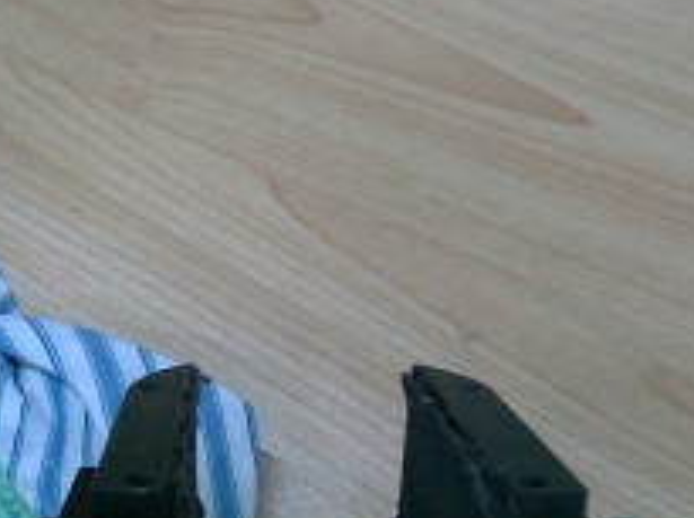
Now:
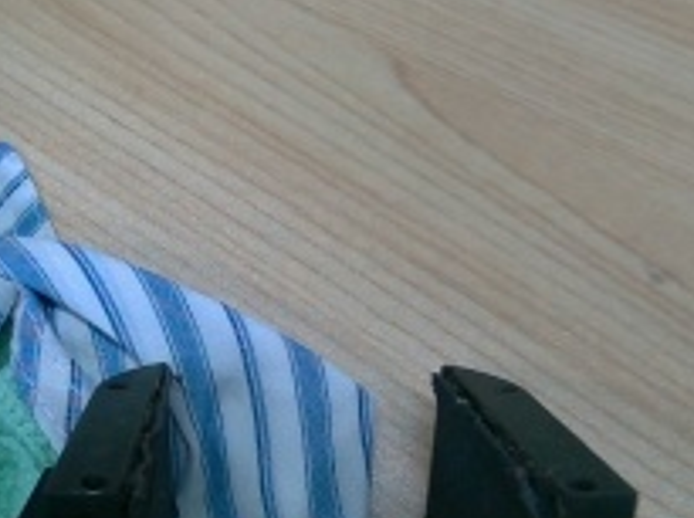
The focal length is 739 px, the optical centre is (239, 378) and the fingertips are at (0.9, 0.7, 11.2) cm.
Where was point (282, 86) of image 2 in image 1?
[186, 204]
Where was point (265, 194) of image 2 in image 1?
[172, 287]
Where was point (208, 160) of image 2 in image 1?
[129, 263]
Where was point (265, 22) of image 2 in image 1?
[173, 155]
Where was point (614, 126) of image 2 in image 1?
[434, 226]
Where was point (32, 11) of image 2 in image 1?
out of view
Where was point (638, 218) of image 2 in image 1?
[452, 294]
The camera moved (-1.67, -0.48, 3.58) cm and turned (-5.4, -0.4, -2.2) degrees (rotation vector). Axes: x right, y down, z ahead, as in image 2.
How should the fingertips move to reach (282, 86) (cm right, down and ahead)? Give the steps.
Match in image 1: (186, 204)
Lens distortion: small
Corrected for the turn = (186, 204) rotated by (5.4, 0.4, 2.2) degrees = (198, 127)
Parallax in x = 198 − 282 = -84 px
Pixels from centre = 198 − 239 = -41 px
Depth = (focal length × move right − pixels from centre × move ahead) / parallax = (739 × (-1.67) − (-41) × 3.58) / (-84) = (-1234.13 − (-146.78)) / (-84) = -1087.35 / (-84) = 12.9 cm
Right of the camera = (x − centre x) × depth / focal length = (282 − 239) × 12.9 / 739 = 0.8 cm
Down from the camera = (y − centre y) × depth / focal length = (86 − 378) × 12.9 / 739 = -5.1 cm
Offset = (right, down, depth) − fingertips = (0.8, -5.1, 12.9) − (0.9, 0.7, 11.2) = (-0.1, -5.8, 1.7) cm
Between the fingers? no
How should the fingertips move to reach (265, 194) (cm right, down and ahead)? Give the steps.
Match in image 1: (172, 287)
Lens distortion: small
Corrected for the turn = (172, 287) rotated by (5.4, 0.4, 2.2) degrees = (181, 213)
Parallax in x = 181 − 265 = -84 px
Pixels from centre = 181 − 239 = -58 px
Depth = (focal length × move right − pixels from centre × move ahead) / parallax = (739 × (-1.67) − (-58) × 3.58) / (-84) = (-1234.13 − (-207.64)) / (-84) = -1026.49 / (-84) = 12.2 cm
Right of the camera = (x − centre x) × depth / focal length = (265 − 239) × 12.2 / 739 = 0.4 cm
Down from the camera = (y − centre y) × depth / focal length = (194 − 378) × 12.2 / 739 = -3.0 cm
Offset = (right, down, depth) − fingertips = (0.4, -3.0, 12.2) − (0.9, 0.7, 11.2) = (-0.5, -3.7, 1.0) cm
Between the fingers? no
